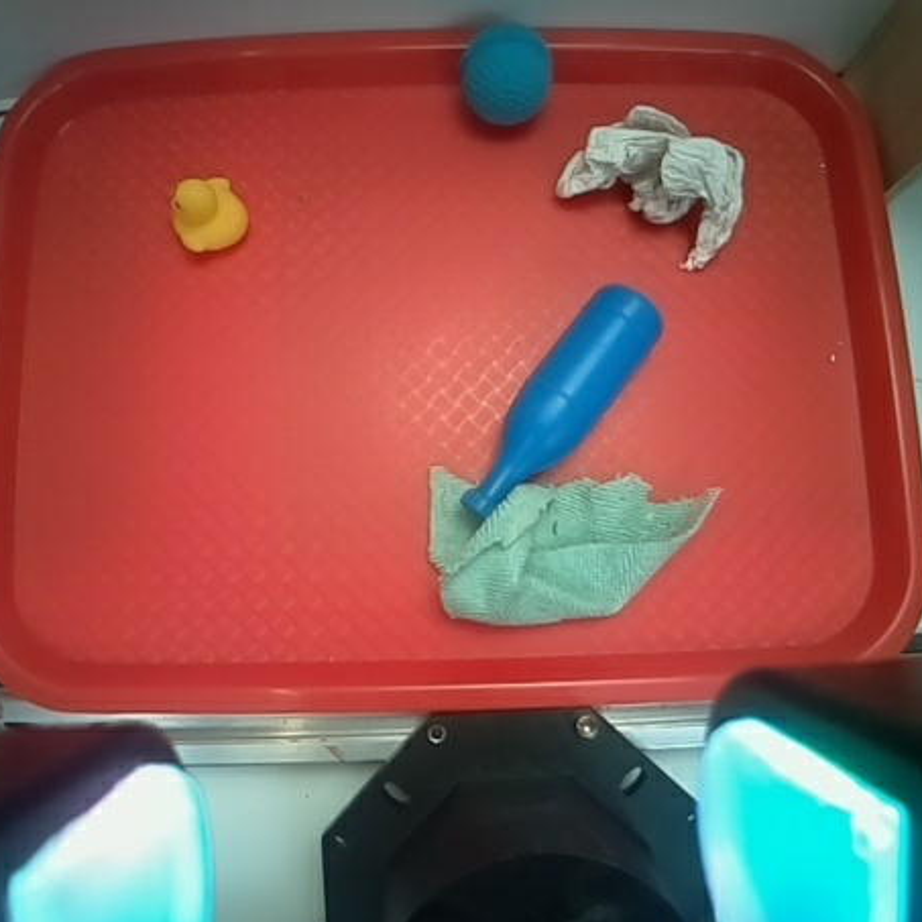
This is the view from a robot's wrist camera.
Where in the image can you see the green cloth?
<558, 548>
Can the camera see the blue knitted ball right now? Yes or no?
yes
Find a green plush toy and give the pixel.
no green plush toy visible
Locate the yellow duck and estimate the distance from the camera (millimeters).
<212, 212>, 281 millimeters
